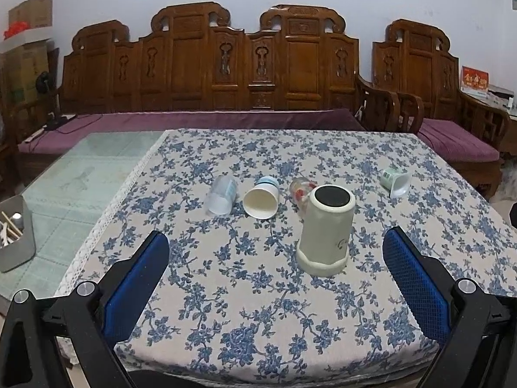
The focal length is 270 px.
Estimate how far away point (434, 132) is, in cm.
128.6
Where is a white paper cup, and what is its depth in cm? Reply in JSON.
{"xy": [261, 201], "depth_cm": 52.3}
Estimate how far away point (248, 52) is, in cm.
150.8
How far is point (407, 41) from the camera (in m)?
1.486
